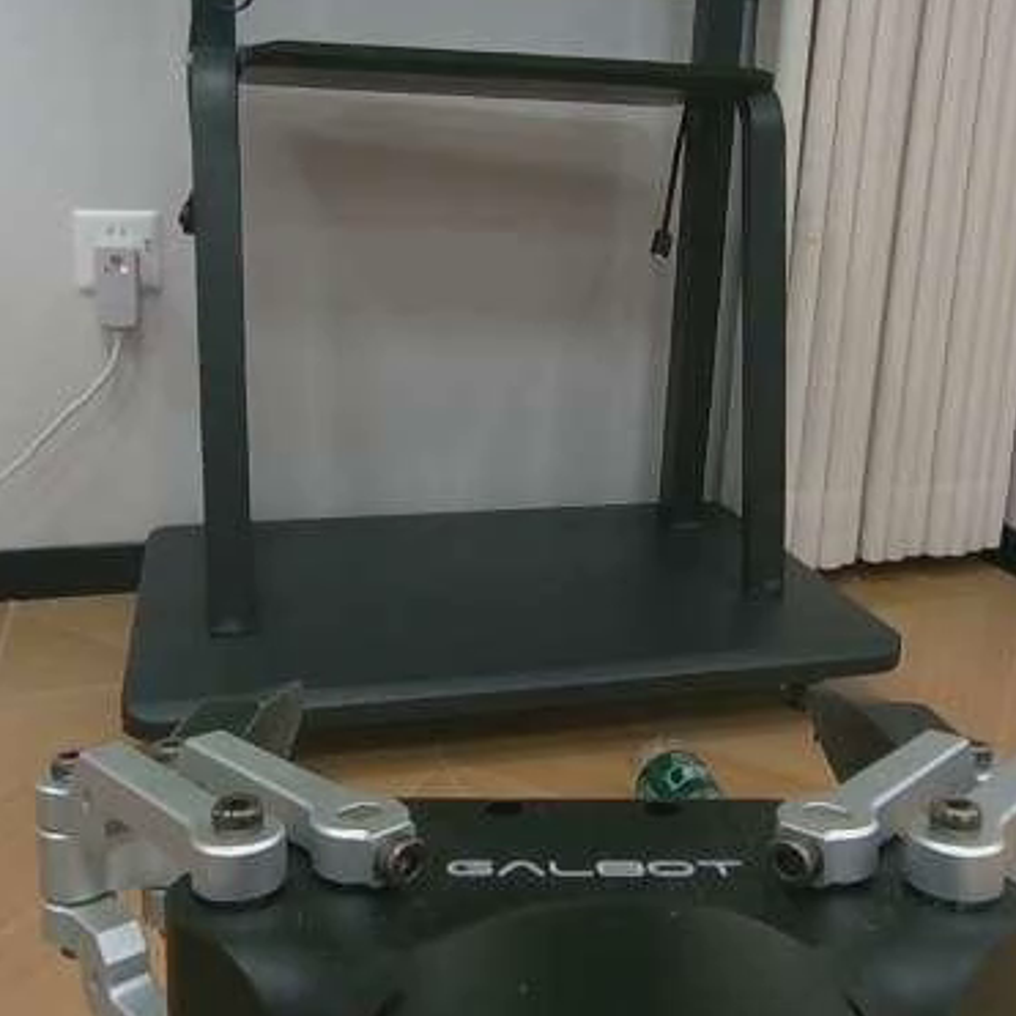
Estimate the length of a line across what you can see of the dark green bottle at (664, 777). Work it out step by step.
Actual span: about 5.8 cm
Opposite edges: (636, 777), (713, 777)
Span in the image = 713 - 636 = 77 px
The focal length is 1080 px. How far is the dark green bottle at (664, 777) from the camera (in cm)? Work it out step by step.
Depth = focal length * actual span / span in the image = 1080 * 5.8 / 77 = 81.4 cm
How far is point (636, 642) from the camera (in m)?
0.97
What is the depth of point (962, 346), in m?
1.29
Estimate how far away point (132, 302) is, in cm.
112.2
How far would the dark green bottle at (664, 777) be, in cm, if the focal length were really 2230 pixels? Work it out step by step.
Depth = focal length * actual span / span in the image = 2230 * 5.8 / 77 = 168.0 cm
